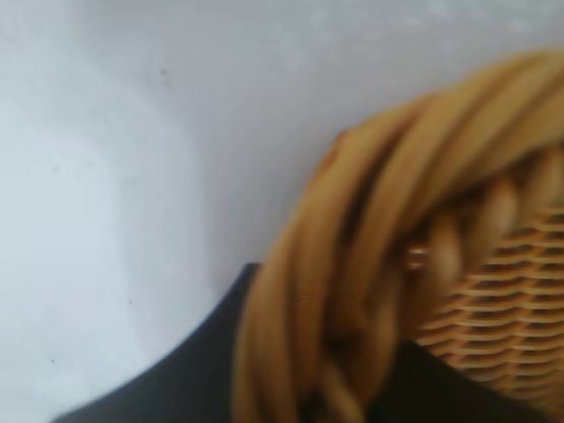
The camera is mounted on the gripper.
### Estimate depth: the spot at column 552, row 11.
5.8 in

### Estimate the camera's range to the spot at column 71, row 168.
5.4 in

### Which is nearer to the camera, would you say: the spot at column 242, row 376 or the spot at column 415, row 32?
The spot at column 242, row 376

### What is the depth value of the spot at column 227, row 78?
5.4 in

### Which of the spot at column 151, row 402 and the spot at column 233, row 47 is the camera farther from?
The spot at column 233, row 47

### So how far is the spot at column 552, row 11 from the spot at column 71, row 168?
5.5 in

